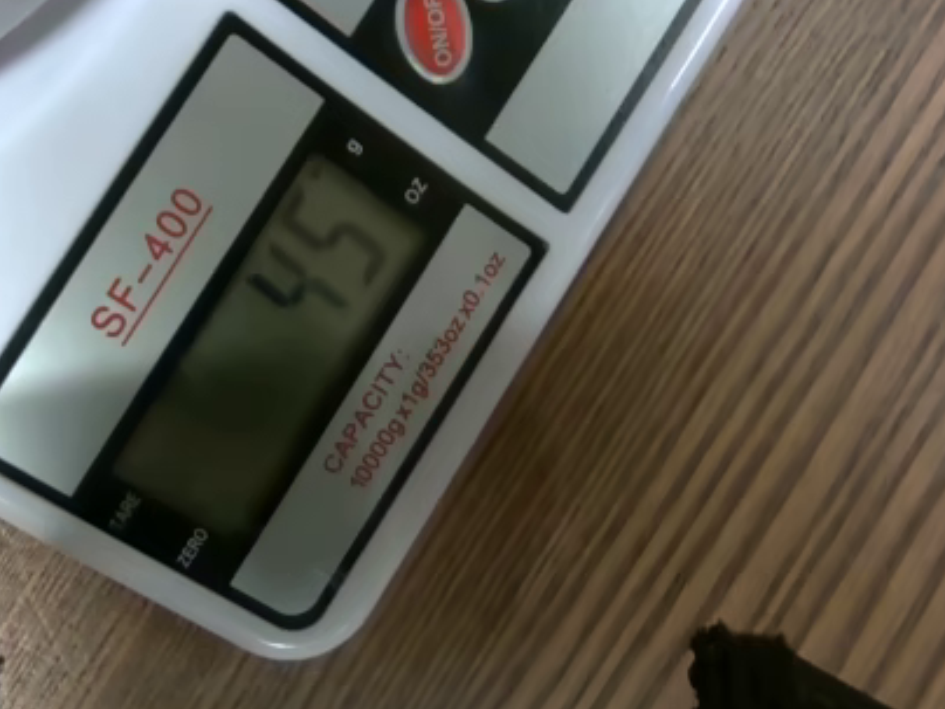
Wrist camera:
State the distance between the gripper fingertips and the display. 3.9 cm from the fingertips.
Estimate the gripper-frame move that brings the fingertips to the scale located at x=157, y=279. Move 2.7 cm left, 4.2 cm up and 2.8 cm forward.
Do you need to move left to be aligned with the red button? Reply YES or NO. NO.
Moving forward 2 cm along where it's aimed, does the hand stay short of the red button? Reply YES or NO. YES.
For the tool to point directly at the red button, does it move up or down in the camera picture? The gripper should go up.
